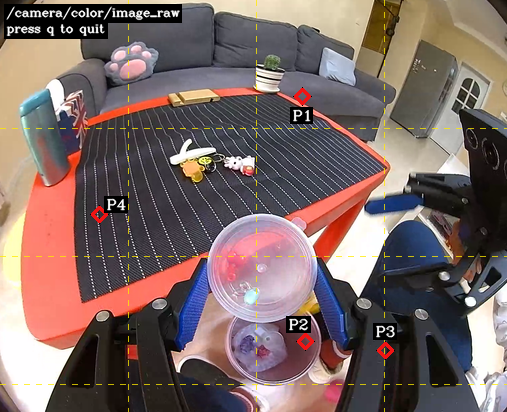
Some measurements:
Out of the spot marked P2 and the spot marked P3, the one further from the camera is the spot marked P2.
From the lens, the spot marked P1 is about 94.2cm away.
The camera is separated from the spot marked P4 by 21.1cm.
